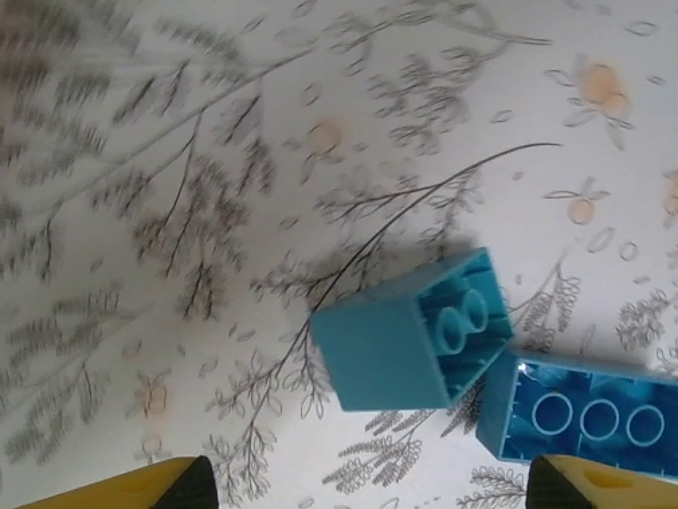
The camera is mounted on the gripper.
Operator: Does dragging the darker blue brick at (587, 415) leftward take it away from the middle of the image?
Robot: no
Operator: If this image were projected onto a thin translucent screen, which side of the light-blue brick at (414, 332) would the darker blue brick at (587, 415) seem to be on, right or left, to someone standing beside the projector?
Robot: right
